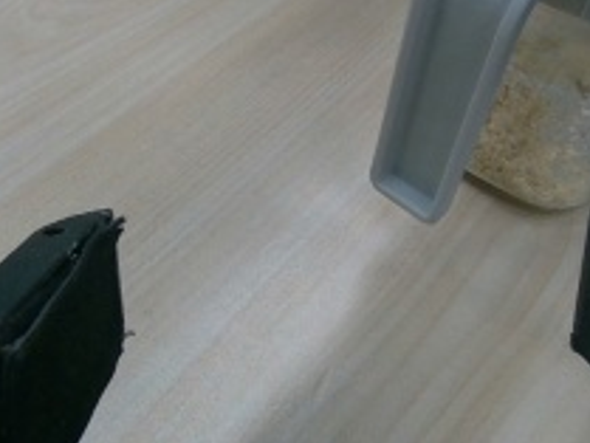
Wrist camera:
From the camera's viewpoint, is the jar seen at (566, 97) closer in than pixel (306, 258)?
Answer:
yes
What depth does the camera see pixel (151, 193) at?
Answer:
0.190 m
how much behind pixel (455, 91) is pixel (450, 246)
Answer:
0.051 m
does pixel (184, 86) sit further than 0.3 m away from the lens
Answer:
no
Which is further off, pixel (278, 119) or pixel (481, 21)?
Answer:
pixel (278, 119)
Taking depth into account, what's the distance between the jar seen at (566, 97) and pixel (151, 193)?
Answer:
0.121 m
